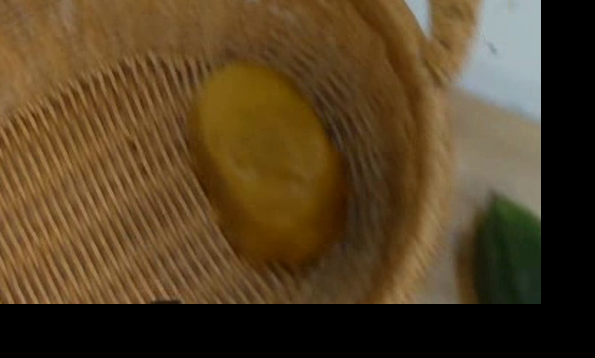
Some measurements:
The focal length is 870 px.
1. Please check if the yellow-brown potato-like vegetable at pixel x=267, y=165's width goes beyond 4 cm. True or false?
true
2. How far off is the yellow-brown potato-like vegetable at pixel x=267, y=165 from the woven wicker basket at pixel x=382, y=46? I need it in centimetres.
6.7
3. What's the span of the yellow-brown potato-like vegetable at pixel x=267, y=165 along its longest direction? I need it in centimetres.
9.5
